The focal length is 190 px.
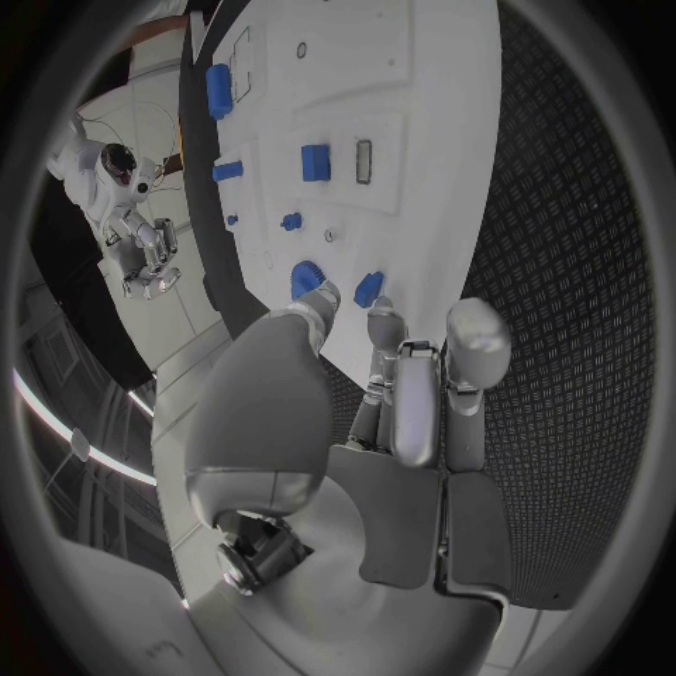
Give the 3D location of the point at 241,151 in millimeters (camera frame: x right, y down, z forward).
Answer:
(-122, -184, 170)

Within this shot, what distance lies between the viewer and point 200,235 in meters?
0.654

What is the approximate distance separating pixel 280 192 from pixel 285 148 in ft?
0.131

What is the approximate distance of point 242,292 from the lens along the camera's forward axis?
0.434 metres

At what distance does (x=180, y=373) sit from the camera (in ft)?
5.624

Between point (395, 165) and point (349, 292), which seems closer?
point (395, 165)

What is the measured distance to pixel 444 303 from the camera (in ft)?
0.377

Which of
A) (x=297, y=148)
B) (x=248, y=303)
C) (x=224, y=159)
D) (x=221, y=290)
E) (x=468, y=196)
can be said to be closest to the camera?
(x=468, y=196)

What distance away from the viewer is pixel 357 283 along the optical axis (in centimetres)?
16.2

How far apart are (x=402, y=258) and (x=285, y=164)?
134 mm

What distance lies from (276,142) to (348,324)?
170 mm

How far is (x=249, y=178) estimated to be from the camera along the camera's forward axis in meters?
0.181

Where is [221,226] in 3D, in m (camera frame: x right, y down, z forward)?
(-0.286, -0.216, 0.373)

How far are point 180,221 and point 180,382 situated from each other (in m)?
1.469

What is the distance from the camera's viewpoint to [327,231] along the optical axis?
0.459 feet

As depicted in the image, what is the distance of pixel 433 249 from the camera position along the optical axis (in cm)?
10.6

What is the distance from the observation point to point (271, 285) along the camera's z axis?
0.284 meters

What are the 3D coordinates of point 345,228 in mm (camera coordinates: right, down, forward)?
(4, -71, 145)

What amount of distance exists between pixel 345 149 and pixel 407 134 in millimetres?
43

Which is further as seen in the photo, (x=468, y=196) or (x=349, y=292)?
(x=349, y=292)

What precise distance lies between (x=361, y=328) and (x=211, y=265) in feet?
2.412

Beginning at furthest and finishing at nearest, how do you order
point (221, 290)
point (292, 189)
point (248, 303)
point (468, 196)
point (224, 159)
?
1. point (221, 290)
2. point (248, 303)
3. point (224, 159)
4. point (292, 189)
5. point (468, 196)

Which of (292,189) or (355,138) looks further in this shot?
(292,189)
